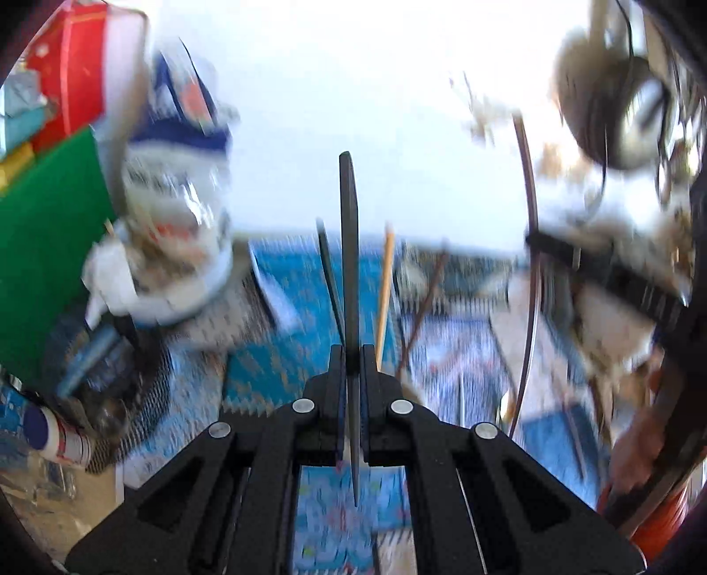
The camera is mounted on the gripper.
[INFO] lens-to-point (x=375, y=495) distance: 22.3 centimeters
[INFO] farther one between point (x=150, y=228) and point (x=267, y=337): point (x=267, y=337)
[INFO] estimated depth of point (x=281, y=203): 36.0 centimeters
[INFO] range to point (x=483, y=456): 5.5 centimeters
